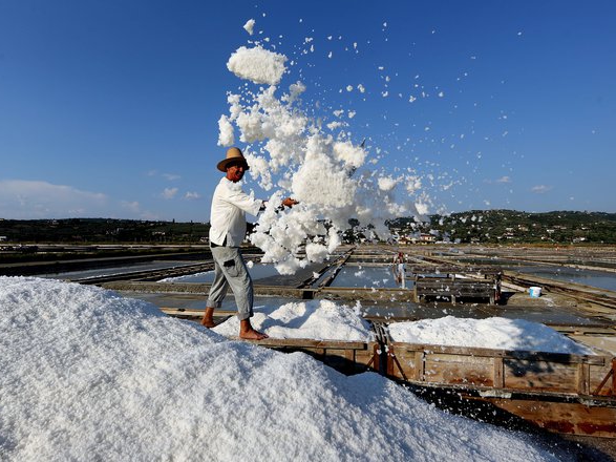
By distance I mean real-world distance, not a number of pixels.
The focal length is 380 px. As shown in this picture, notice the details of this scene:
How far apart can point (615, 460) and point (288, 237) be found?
3.32 metres

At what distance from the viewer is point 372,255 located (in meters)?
26.1

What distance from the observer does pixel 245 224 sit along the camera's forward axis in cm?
354

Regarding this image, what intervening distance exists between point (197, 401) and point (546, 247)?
5784 centimetres

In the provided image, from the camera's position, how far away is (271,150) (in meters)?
4.60

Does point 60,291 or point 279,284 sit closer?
point 60,291

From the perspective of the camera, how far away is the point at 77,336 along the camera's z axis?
2239 mm

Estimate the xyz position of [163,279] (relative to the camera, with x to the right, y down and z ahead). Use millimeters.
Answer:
(-4361, 1466, 11418)

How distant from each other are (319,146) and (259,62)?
1.26 metres

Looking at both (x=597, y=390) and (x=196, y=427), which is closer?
(x=196, y=427)

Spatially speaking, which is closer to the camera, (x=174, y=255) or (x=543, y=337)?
(x=543, y=337)

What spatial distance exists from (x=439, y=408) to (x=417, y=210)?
2.63 metres

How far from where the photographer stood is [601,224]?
252 feet

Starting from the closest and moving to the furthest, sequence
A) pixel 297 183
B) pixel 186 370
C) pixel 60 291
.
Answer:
1. pixel 186 370
2. pixel 60 291
3. pixel 297 183

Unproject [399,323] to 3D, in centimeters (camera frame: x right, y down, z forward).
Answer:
(90, 92, 381)

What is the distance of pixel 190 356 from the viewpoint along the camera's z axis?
215 cm

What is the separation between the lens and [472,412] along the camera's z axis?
2872 mm

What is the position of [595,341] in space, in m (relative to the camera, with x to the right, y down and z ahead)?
(3.75, 1.44, 5.08)

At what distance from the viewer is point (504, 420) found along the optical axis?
111 inches

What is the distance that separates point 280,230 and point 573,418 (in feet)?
10.2

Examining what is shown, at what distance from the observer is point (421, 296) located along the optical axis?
26.7 feet

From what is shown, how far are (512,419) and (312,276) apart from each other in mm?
9868

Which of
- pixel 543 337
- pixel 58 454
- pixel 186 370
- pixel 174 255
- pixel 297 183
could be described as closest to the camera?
pixel 58 454
